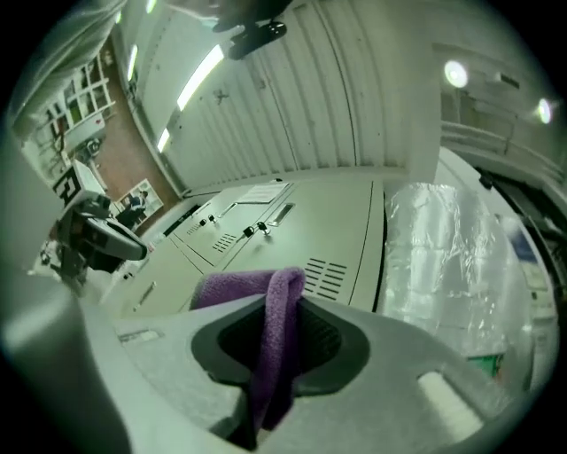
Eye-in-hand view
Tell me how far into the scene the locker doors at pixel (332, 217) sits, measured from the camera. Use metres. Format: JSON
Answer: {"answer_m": 0.304}
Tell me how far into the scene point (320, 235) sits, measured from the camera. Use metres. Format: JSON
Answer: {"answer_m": 0.275}
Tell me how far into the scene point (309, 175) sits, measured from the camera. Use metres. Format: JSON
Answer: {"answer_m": 1.542}
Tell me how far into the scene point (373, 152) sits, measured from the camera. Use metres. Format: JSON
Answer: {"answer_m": 1.124}
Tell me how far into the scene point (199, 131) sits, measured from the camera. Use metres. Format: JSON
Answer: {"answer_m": 2.131}
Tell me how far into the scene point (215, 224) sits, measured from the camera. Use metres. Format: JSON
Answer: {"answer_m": 0.487}
